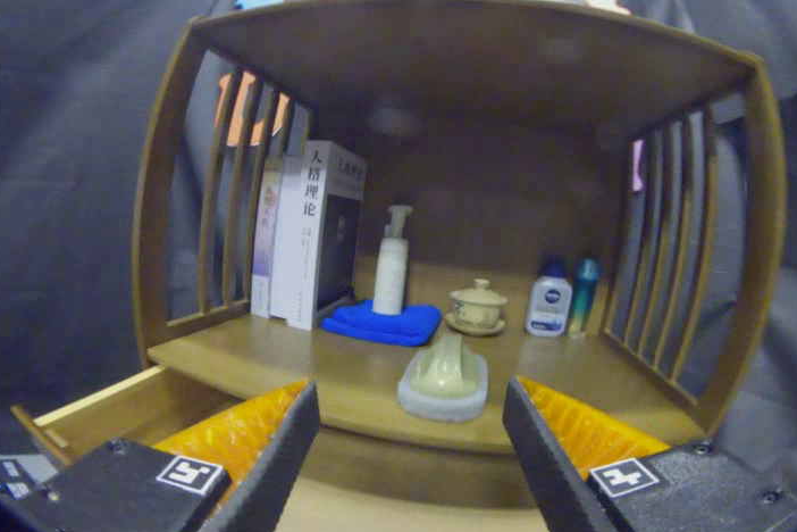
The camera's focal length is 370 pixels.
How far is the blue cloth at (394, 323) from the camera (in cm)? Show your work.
Actual size ≈ 14.7 cm
Endpoints: (326, 319), (436, 326)
Size in the image = sqrt((436 - 326)^2 + (326 - 319)^2) = 110 px
Distance = focal length * actual size / size in the image = 370 * 14.7 / 110 = 49.4 cm
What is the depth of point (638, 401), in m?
0.296
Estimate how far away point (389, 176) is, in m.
0.611
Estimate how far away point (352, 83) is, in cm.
43.6
